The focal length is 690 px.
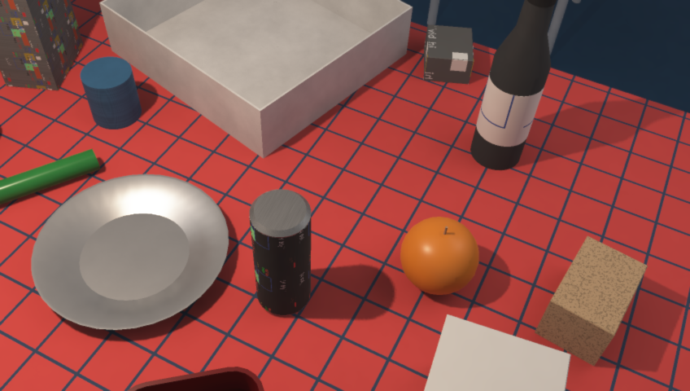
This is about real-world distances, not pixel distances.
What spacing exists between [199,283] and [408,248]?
20.7 cm

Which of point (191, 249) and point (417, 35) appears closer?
point (191, 249)

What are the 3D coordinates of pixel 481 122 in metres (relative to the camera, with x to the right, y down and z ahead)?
(0.155, -0.083, 0.788)

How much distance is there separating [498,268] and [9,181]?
527 millimetres

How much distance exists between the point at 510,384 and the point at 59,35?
0.677 meters

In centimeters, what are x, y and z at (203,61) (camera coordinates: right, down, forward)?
(-18.8, -17.7, 91.9)

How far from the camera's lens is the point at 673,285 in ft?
2.366

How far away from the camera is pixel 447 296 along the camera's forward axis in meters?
0.700

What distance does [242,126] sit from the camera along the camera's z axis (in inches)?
31.62

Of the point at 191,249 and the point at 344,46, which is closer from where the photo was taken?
the point at 191,249

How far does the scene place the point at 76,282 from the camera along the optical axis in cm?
68.5

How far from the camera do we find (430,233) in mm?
664

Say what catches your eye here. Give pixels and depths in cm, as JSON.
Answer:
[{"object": "can", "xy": [281, 250], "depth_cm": 59.2}, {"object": "cylinder", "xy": [111, 92], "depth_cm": 79.2}, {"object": "plate", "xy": [129, 252], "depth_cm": 71.4}, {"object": "box", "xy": [448, 54], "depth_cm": 89.3}]

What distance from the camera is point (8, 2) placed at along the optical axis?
77.8 centimetres

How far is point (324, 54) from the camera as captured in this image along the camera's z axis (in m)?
0.939

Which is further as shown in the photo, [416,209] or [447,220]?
[416,209]

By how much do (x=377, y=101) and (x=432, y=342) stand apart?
34.5cm

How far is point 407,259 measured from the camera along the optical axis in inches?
26.40
